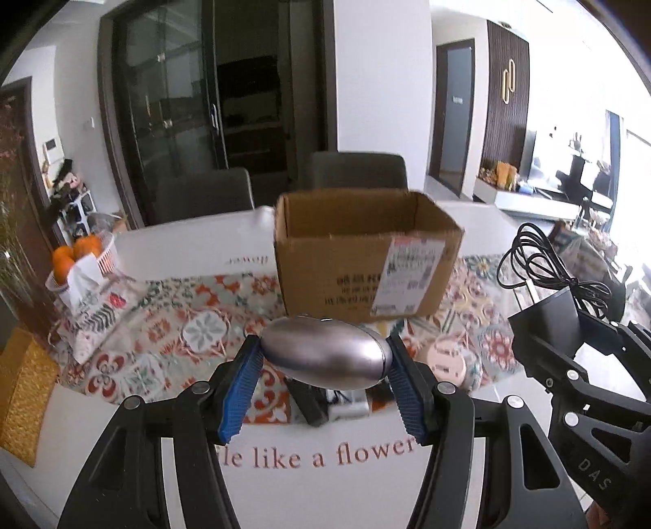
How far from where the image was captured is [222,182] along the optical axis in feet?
2.328

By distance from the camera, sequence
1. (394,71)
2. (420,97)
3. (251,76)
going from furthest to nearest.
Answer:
(251,76), (420,97), (394,71)

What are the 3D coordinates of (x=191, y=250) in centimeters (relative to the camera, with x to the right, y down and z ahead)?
(-32.2, -6.5, 55.1)

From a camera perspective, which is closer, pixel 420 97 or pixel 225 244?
pixel 225 244

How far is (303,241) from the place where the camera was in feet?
0.865

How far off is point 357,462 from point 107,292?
49.7 cm

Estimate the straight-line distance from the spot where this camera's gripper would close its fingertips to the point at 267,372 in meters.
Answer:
0.213

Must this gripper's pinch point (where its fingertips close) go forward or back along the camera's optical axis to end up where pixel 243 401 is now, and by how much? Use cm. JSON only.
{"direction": "back", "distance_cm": 5.0}

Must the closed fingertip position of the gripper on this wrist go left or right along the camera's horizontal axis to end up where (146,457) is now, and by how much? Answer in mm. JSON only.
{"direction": "left", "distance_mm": 50}

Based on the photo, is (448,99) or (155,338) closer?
(155,338)

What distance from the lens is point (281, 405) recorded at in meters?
0.273

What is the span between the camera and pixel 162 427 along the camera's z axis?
56mm

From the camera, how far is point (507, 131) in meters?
1.870

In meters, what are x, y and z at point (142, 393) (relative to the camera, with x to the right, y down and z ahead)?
(-0.264, 0.171, 0.266)

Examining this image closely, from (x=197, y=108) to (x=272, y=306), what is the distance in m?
1.526

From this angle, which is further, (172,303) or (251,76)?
(251,76)

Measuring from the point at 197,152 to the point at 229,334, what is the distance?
1.531 m

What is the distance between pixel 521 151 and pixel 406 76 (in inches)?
84.05

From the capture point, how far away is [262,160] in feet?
10.113

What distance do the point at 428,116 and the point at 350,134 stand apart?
1.754 ft

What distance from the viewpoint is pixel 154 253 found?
1.807ft

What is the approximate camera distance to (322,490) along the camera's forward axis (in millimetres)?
191

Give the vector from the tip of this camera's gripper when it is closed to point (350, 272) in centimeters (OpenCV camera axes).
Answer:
(3.3, -4.0, 16.3)

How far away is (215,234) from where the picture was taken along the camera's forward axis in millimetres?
603

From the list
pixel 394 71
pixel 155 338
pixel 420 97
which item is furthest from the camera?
pixel 420 97

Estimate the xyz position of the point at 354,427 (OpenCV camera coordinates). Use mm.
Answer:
(36, 173, 249)

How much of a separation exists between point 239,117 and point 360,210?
3.240 m
